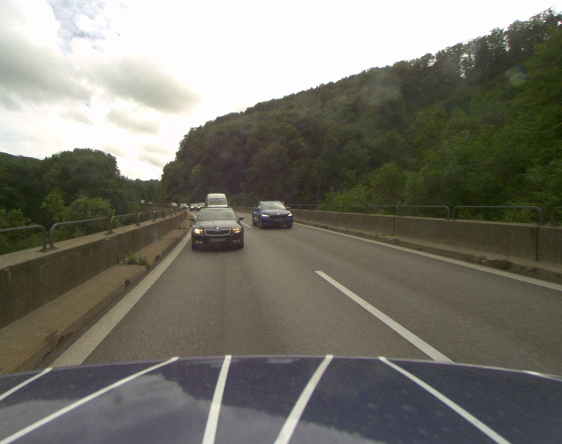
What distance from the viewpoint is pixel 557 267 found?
679cm

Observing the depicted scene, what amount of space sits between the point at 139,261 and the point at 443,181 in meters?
25.6

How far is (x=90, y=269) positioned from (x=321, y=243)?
8.81 m

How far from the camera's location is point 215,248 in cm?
924

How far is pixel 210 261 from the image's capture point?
27.9 feet

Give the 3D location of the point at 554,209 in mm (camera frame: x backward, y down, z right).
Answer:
(-17521, -724, 13164)

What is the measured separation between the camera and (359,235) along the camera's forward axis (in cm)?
1320

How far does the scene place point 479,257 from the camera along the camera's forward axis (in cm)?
853

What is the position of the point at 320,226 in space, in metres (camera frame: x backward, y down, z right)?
(-18.18, 0.22, 2.03)

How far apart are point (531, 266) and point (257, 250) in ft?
22.2

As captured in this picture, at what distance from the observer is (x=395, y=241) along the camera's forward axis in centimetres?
1157

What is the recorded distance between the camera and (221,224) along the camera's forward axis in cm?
980

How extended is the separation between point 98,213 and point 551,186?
5364 cm

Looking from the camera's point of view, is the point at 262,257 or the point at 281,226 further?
the point at 281,226

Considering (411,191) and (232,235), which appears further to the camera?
(411,191)

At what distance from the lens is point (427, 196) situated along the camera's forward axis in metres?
28.2

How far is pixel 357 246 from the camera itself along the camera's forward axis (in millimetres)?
11388

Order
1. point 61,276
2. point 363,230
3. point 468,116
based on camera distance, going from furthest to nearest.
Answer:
1. point 468,116
2. point 363,230
3. point 61,276

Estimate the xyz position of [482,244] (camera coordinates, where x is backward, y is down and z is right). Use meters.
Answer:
(-8.35, 0.50, 4.75)

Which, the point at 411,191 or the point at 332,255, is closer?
the point at 332,255

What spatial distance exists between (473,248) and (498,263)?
78 centimetres

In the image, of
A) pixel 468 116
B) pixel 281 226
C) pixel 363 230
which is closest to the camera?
pixel 363 230

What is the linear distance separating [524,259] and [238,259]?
655 cm
